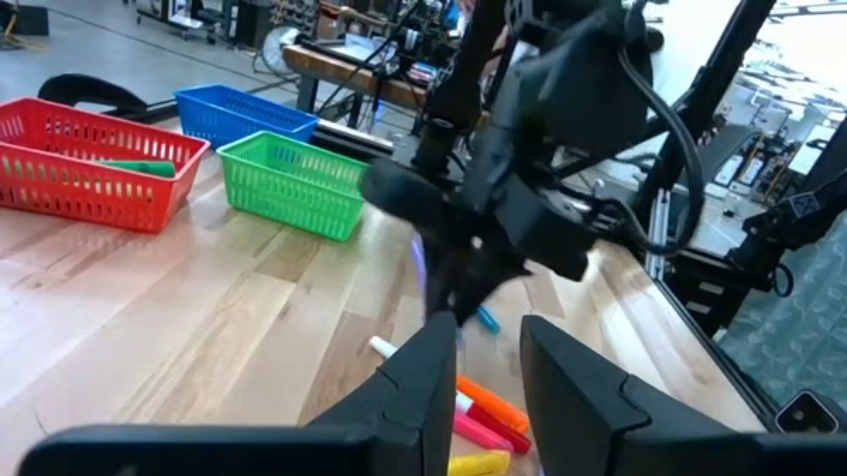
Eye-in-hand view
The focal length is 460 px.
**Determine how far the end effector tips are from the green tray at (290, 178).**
approximately 15.4 in

